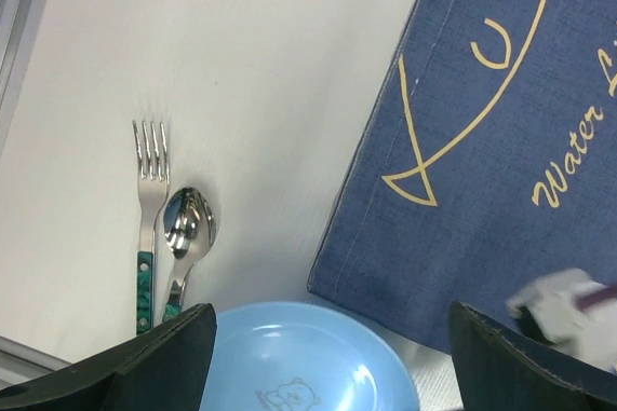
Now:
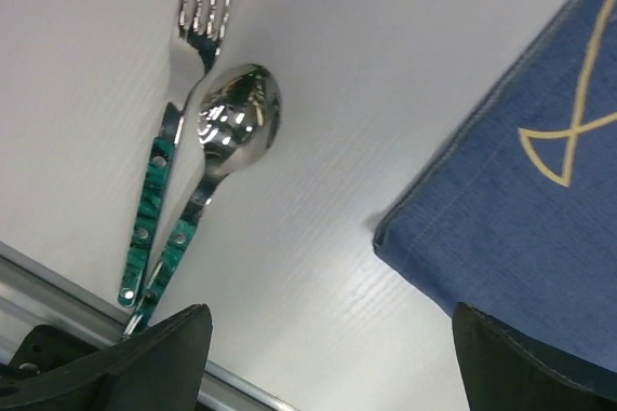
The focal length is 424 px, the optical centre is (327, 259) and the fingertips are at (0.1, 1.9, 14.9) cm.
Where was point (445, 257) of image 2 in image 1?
[367, 282]
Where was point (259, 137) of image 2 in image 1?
[203, 230]
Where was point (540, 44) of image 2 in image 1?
[372, 121]
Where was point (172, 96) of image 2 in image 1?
[144, 223]
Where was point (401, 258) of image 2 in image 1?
[330, 290]
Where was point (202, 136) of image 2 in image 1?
[168, 242]
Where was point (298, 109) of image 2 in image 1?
[228, 210]
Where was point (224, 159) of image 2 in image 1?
[184, 254]
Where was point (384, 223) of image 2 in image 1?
[312, 270]
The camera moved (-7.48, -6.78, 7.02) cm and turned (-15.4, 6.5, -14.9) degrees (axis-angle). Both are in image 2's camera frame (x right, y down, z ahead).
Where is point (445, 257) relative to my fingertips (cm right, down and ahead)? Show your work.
In image 1: (367, 282)
Lens distortion: small
Corrected for the turn = (367, 282) rotated by (15.4, -6.5, 14.9) degrees = (327, 171)
Disparity in x = 327 - 445 = -118 px
Pixels from centre = 327 - 327 = 0 px
Depth = (focal length * move right - pixels from centre * move ahead) / disparity = (424 * (-7.48) - 0 * 7.02) / (-118) = (-3171.52 - 0) / (-118) = -3171.52 / (-118) = 26.9 cm
Right of the camera = (x - centre x) * depth / focal length = (445 - 327) * 26.9 / 424 = 7.5 cm
Down from the camera = (y - centre y) * depth / focal length = (257 - 259) * 26.9 / 424 = -0.1 cm
Offset = (right, down, depth) - fingertips = (7.5, -0.1, 26.9) - (0.1, 1.9, 14.9) = (7.4, -2.0, 12.0) cm
Between the fingers? no
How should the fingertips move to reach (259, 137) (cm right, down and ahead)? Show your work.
In image 1: (203, 230)
Lens distortion: small
Corrected for the turn = (203, 230) rotated by (15.4, -6.5, 14.9) degrees = (167, 66)
Disparity in x = 167 - 259 = -92 px
Pixels from centre = 167 - 327 = -160 px
Depth = (focal length * move right - pixels from centre * move ahead) / disparity = (424 * (-7.48) - (-160) * 7.02) / (-92) = (-3171.52 - (-1123.2)) / (-92) = -2048.32 / (-92) = 22.3 cm
Right of the camera = (x - centre x) * depth / focal length = (259 - 327) * 22.3 / 424 = -3.6 cm
Down from the camera = (y - centre y) * depth / focal length = (137 - 259) * 22.3 / 424 = -6.4 cm
Offset = (right, down, depth) - fingertips = (-3.6, -6.4, 22.3) - (0.1, 1.9, 14.9) = (-3.7, -8.3, 7.4) cm
Between the fingers? no
